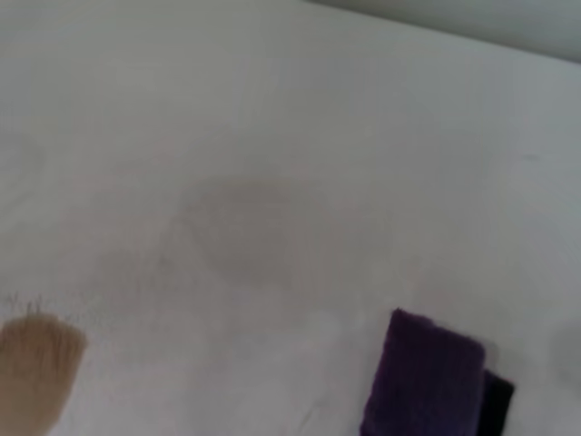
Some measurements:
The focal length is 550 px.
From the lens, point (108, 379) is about 258 mm away.
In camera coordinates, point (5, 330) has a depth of 281 mm.
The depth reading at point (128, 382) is 255 mm.
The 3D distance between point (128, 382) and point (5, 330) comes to 77 mm.
